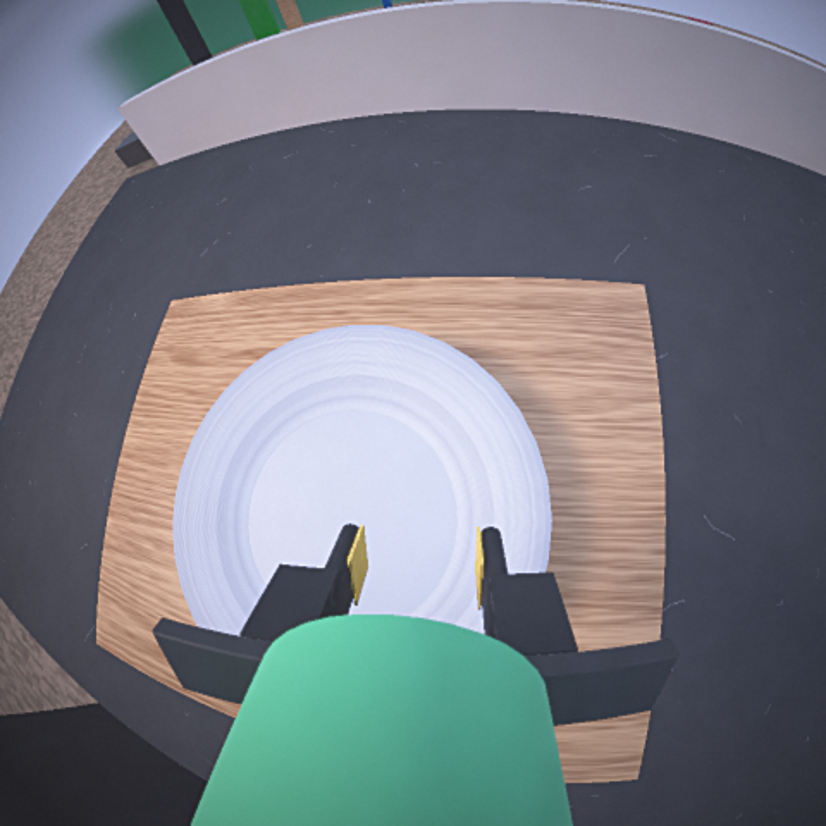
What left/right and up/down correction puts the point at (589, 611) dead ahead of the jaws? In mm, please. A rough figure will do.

84 mm to the right, 80 mm down.

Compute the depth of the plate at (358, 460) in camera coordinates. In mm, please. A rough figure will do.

242 mm.

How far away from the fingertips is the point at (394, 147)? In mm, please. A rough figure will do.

390 mm.

